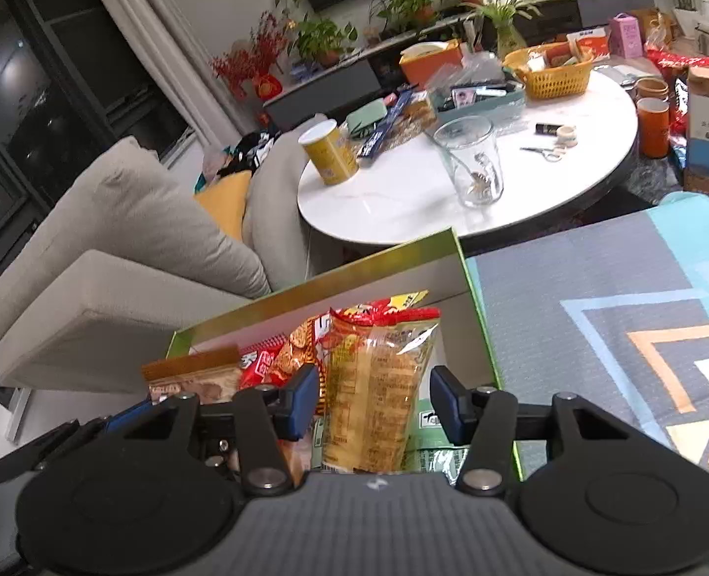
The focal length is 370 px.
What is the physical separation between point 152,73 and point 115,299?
6.289 feet

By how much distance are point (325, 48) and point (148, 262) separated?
6.149 ft

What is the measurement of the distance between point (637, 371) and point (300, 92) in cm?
217.1

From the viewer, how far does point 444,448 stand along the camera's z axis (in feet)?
0.553

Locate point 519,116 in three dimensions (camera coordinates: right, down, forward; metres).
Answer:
(0.288, -0.305, 0.552)

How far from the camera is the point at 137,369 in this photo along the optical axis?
1.789 feet

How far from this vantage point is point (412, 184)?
60.8 centimetres

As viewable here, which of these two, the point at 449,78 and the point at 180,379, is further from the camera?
the point at 449,78

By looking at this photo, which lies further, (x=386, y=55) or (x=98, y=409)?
(x=386, y=55)

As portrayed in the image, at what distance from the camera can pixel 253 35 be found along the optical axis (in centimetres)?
178.2

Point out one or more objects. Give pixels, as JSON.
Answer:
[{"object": "clear red-topped biscuit packet", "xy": [381, 380]}]

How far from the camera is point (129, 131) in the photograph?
1.536m

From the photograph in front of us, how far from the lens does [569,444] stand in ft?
0.197

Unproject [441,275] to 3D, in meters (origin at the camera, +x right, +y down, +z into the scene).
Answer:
(0.065, -0.009, 0.271)

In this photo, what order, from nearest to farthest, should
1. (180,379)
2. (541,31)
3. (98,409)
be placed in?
(180,379) → (98,409) → (541,31)

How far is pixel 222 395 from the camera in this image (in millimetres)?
174

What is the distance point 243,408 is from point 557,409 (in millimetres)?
77

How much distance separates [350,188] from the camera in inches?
27.48
